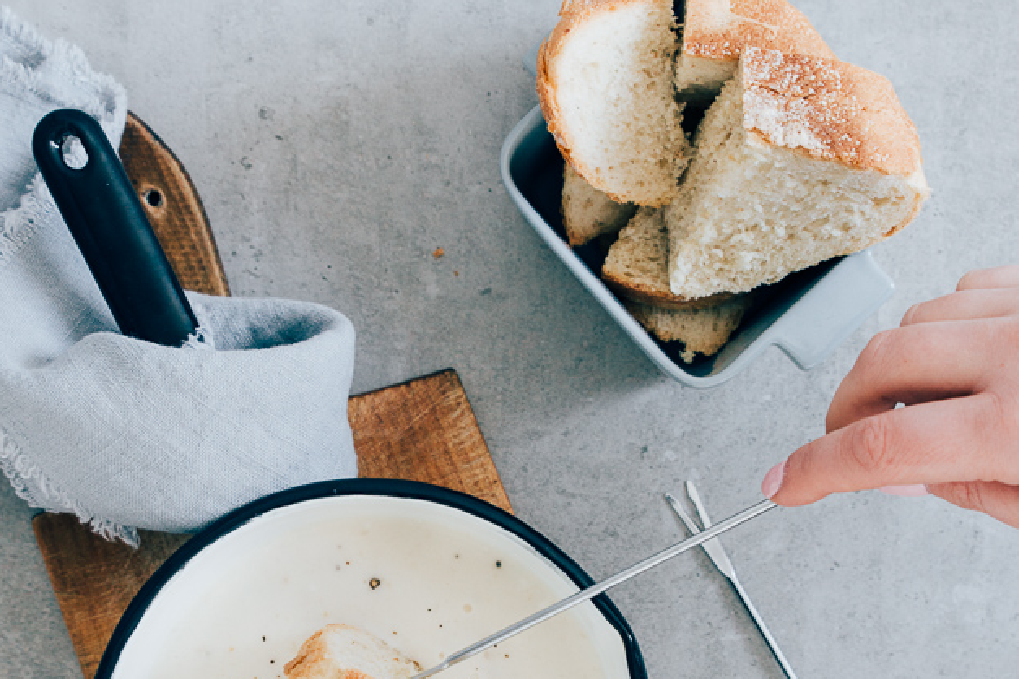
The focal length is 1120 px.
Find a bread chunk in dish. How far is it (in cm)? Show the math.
Pixel: (790, 172)
Endpoints: (670, 270), (894, 91)
Span in the image = √((894 - 670)² + (270 - 91)²) = 287 px
Physical span ≈ 8.7 cm
Depth = focal length × physical span / span in the image = 1120 × 8.7 / 287 = 34.0 cm
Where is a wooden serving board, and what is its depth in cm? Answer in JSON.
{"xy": [384, 450], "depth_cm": 39.5}
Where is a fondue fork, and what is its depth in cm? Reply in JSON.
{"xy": [594, 588], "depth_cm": 33.2}
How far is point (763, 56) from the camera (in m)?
0.34
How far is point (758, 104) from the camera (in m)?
0.33
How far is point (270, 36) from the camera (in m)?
0.41
